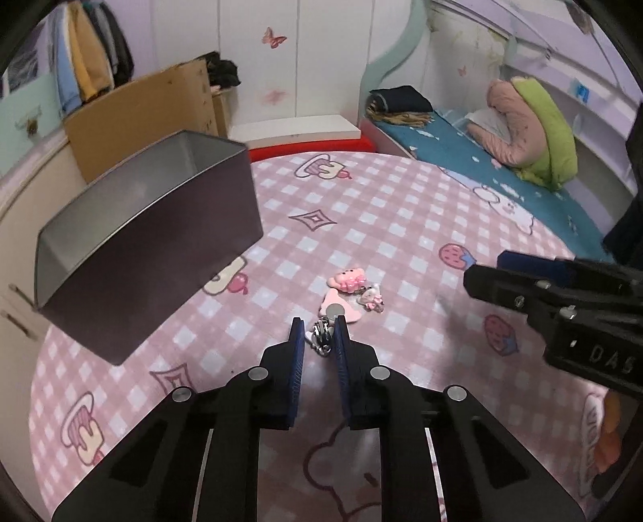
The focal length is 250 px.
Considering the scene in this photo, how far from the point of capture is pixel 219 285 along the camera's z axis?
14.7cm

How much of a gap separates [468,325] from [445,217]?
10.3cm

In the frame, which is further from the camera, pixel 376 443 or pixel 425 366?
pixel 425 366

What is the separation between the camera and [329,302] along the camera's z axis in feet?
0.462

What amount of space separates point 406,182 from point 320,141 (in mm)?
988

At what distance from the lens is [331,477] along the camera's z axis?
8.2cm

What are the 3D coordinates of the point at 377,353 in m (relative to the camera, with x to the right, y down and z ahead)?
(0.031, 0.045, 0.122)

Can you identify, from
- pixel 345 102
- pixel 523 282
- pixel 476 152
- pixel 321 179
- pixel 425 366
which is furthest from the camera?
pixel 345 102

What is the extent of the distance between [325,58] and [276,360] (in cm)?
146.4

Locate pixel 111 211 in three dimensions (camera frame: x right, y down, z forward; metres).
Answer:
(-0.158, -0.043, 0.139)

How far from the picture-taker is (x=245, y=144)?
0.404 ft

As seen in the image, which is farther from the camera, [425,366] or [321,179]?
[321,179]

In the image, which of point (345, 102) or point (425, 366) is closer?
point (425, 366)

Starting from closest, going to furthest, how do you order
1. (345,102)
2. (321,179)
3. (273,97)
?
1. (321,179)
2. (273,97)
3. (345,102)

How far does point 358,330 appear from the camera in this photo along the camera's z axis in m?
0.129

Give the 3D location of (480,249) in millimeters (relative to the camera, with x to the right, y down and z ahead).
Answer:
(133, -15, 171)

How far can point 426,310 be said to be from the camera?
13.8 cm

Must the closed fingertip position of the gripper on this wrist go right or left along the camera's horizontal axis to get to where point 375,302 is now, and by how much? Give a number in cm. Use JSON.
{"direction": "right", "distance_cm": 3.2}

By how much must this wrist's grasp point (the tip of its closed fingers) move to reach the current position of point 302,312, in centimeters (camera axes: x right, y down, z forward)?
(-0.8, -1.0, 0.6)

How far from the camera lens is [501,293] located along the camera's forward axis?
94mm

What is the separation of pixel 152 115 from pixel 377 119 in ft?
3.539

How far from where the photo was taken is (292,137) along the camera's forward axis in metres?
1.045

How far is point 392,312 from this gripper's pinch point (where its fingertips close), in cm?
4.4

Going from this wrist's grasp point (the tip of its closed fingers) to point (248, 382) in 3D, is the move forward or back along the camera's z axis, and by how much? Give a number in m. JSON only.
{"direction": "back", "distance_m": 0.059}

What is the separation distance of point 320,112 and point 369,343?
1.465 metres

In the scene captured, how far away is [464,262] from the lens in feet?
0.532

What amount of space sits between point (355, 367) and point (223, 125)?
1.135 m
